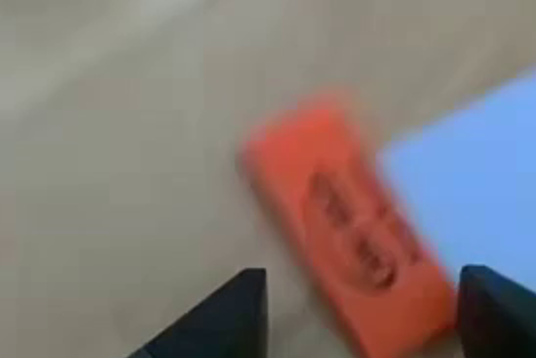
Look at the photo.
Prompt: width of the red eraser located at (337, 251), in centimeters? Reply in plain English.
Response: The real-world width of the red eraser located at (337, 251) is close to 2.1 centimeters.

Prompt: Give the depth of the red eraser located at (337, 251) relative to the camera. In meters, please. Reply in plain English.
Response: The distance between the lens and the red eraser located at (337, 251) is 0.115 meters.

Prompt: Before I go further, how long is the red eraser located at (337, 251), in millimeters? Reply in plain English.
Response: Taking its longest dimension, the red eraser located at (337, 251) measures about 51 millimeters.

